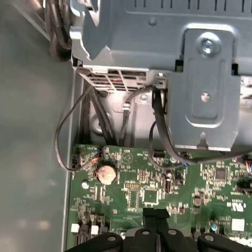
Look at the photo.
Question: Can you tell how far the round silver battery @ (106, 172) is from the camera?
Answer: Roughly 22.2 cm

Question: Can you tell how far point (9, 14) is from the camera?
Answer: Roughly 12.4 cm

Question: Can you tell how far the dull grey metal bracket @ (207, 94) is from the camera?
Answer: Roughly 14.1 cm

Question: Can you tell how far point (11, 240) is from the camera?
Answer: Roughly 13.7 cm

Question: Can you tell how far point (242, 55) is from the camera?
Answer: Roughly 14.0 cm

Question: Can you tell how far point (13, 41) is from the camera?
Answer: Roughly 12.9 cm

